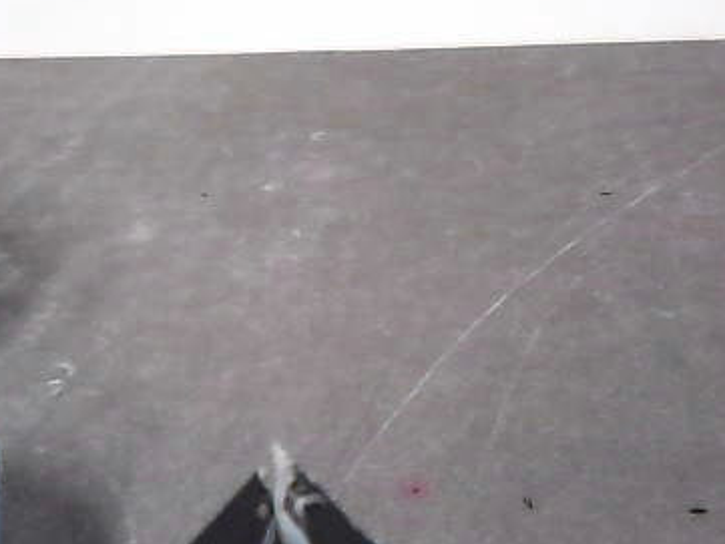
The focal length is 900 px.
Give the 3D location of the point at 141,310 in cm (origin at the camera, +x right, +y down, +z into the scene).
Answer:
(-10.4, 1.8, 42.0)

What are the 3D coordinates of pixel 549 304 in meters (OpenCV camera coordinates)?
(0.083, 0.015, 0.414)

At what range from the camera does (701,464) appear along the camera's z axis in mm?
321

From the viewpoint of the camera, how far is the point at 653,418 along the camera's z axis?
13.51 inches

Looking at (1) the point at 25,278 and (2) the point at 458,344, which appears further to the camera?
(1) the point at 25,278

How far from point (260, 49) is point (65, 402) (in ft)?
1.584

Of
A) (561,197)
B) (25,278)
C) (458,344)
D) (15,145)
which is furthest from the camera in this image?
(15,145)

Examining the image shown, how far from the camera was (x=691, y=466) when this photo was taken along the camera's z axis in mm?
320

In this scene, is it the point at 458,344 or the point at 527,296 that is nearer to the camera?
the point at 458,344

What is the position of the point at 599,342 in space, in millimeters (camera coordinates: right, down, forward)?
(98, 30, 387)

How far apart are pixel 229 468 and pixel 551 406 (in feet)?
0.408

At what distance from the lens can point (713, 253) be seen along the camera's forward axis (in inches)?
17.75

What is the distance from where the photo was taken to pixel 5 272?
455mm

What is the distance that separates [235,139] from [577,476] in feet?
1.209

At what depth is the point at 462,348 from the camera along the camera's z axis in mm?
385

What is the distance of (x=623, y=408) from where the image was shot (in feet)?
1.143

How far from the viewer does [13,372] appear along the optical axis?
1.235ft

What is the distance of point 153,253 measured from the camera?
469 mm

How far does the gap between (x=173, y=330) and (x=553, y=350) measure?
16.5 centimetres

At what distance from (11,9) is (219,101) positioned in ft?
0.770

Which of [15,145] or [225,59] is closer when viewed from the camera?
[15,145]

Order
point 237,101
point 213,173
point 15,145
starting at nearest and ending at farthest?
point 213,173, point 15,145, point 237,101

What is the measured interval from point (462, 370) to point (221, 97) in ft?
1.271
